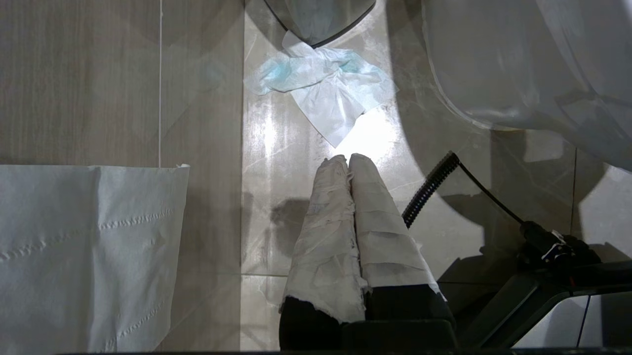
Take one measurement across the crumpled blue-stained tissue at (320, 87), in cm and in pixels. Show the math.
Physical size ≈ 14.4 cm
Edges: (303, 113), (347, 49)
Size in pixels = √((347 - 303)² + (113 - 49)²) = 78 px
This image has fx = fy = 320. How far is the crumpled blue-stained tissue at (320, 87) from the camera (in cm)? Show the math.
Distance = focal length × physical size / size in pixels = 320 × 14.4 / 78 = 59.1 cm
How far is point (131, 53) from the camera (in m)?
0.28
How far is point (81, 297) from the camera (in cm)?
10.4
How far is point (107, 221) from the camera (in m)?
0.12
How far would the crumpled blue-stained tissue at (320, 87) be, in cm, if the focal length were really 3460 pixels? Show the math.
Distance = focal length × physical size / size in pixels = 3460 × 14.4 / 78 = 638.8 cm
